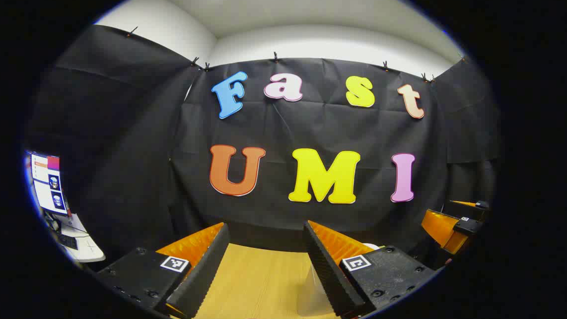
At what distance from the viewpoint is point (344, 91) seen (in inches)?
31.15

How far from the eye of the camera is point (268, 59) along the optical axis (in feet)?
2.64

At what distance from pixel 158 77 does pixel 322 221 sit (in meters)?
1.26

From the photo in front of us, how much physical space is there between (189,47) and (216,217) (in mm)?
1332

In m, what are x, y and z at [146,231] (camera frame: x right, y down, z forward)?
(-0.727, 0.456, 0.526)

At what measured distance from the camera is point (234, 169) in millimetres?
746

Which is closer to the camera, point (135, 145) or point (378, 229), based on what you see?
point (135, 145)

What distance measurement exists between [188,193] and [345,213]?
0.84m

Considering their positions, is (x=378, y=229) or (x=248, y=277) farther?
(x=378, y=229)

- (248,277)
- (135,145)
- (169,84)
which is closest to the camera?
(248,277)

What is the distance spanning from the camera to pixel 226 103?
0.77 meters

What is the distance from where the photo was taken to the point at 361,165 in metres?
0.75

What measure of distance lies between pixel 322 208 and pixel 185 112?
0.95 metres

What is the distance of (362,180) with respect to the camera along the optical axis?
734 mm

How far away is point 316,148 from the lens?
754 mm

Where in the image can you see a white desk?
[83, 246]

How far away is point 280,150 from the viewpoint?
0.76m

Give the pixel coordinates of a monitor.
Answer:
(46,182)

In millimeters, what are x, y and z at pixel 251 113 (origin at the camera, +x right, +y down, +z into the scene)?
(-162, -271, 775)
